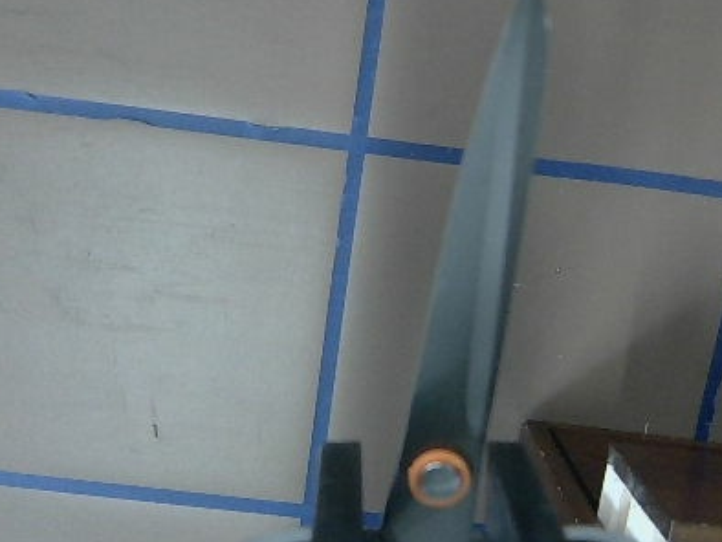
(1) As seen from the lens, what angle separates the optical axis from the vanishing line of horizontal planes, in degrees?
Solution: 76
